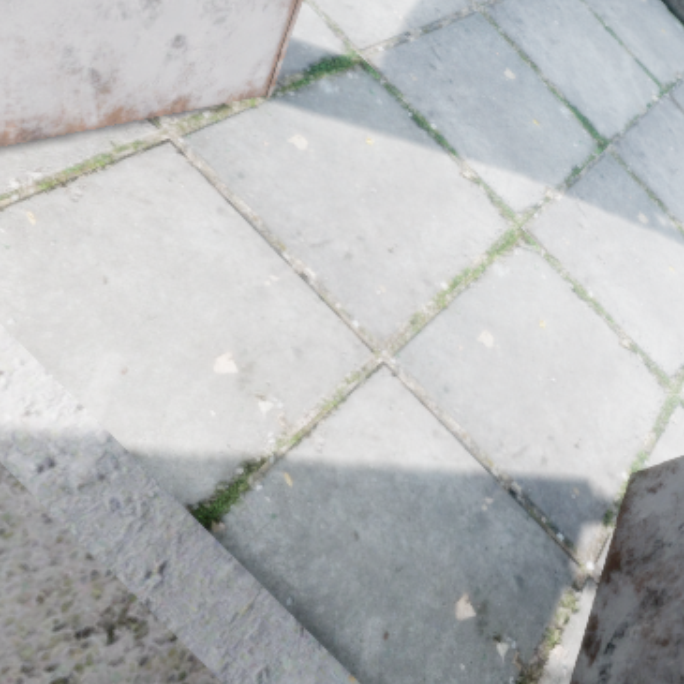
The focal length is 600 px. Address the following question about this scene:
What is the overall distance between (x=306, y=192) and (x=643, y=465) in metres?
1.65

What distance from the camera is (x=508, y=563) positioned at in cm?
181

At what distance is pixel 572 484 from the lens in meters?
2.03

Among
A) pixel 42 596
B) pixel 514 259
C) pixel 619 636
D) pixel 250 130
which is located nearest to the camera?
pixel 42 596

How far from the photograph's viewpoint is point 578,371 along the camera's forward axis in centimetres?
229

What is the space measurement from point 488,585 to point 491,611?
8 centimetres

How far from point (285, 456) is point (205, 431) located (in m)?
0.23

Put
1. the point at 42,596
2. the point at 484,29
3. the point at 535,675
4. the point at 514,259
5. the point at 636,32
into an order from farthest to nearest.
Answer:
the point at 636,32 → the point at 484,29 → the point at 514,259 → the point at 535,675 → the point at 42,596

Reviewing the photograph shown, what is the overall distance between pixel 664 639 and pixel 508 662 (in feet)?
1.53

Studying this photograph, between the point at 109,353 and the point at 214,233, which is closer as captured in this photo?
the point at 109,353

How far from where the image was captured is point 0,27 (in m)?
1.46

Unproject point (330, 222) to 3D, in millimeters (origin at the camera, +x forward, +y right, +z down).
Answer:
(2171, -25, -419)

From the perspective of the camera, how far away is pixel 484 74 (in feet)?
9.64

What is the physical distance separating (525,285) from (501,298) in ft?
0.53

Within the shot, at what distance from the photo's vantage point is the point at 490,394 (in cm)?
208

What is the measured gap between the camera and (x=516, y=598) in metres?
1.77

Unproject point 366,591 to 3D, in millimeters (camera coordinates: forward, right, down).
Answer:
(1631, 74, 692)

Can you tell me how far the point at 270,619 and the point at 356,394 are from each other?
2.34ft

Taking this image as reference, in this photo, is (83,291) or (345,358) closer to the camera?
(83,291)

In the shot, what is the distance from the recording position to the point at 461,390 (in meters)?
2.05

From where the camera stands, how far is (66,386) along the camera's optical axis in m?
1.62

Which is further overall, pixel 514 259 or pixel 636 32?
pixel 636 32

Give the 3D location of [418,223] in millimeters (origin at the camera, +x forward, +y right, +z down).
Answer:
(2326, 310, -452)
